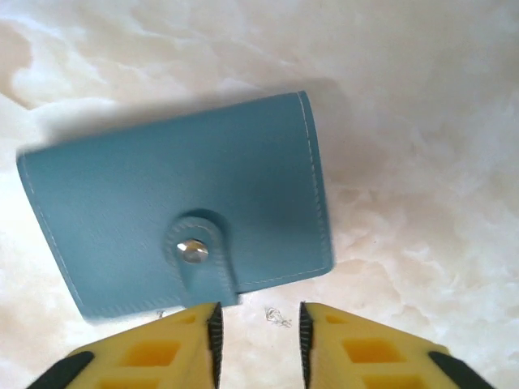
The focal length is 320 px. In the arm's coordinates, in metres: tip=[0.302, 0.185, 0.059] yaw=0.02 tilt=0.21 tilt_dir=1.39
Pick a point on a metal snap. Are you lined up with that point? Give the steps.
Metal snap: pixel (192, 251)
Going straight down, the gripper lands at: (257, 268)
Offset right in the picture ~ -0.025 m
Offset up in the picture ~ 0.009 m
Picture right, in the arm's axes = (cos(yaw), sin(yaw)) = (cos(0.02), sin(0.02)) = (1.000, 0.020)
Picture up, in the arm's axes = (-sin(yaw), cos(yaw)) = (-0.020, 1.000)
Move = offset right * picture right + offset up * picture up = -0.025 * (1.000, 0.020) + 0.009 * (-0.020, 1.000) = (-0.025, 0.008) m
Goal = tip + move = (0.302, 0.185) + (-0.025, 0.008) = (0.277, 0.193) m
Distance to move = sqrt((-0.025)**2 + 0.008**2) = 0.026 m
Lined up (within 0.02 m)? 0.026 >= 0.02, so no
